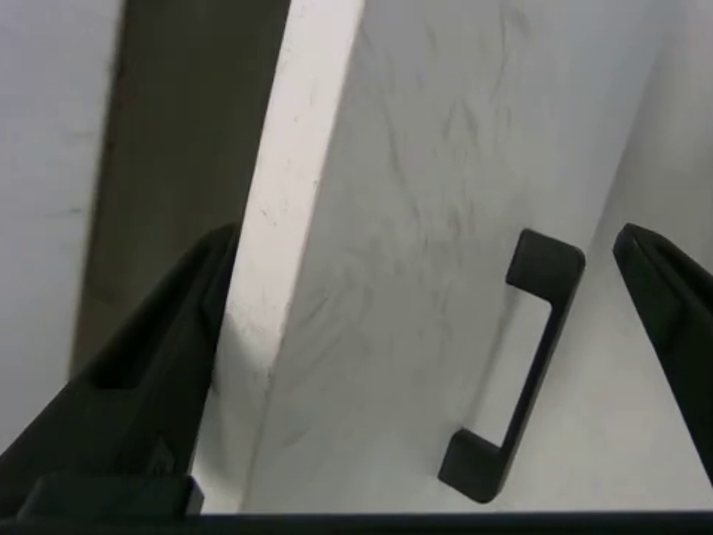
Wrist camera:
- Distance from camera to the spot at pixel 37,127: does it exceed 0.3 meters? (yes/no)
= No
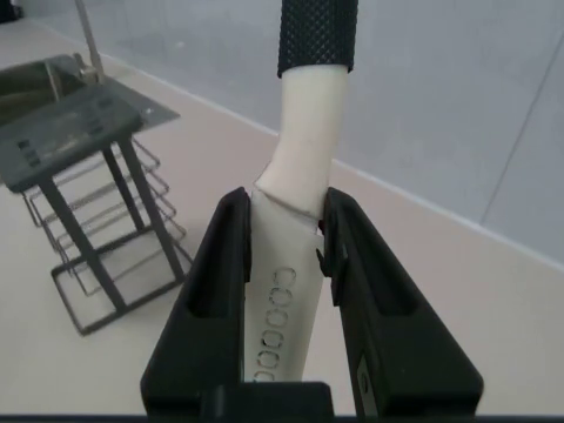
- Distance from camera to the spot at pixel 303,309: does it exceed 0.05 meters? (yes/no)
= Yes
